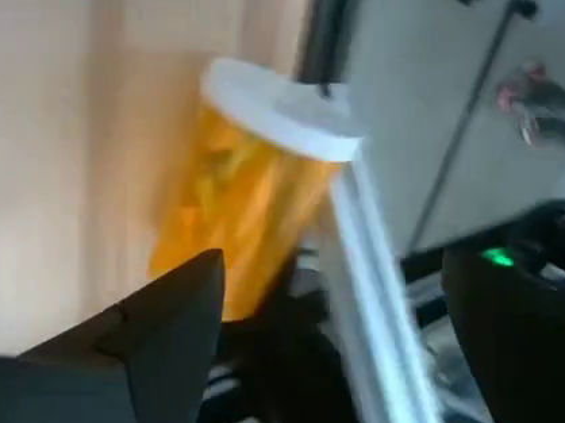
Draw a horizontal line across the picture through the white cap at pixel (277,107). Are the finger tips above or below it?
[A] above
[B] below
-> B
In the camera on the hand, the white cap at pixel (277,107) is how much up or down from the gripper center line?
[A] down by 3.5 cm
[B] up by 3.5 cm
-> B
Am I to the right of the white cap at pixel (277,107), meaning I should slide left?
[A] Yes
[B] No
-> A
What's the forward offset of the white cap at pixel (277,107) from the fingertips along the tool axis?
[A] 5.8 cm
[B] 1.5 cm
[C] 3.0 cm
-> C
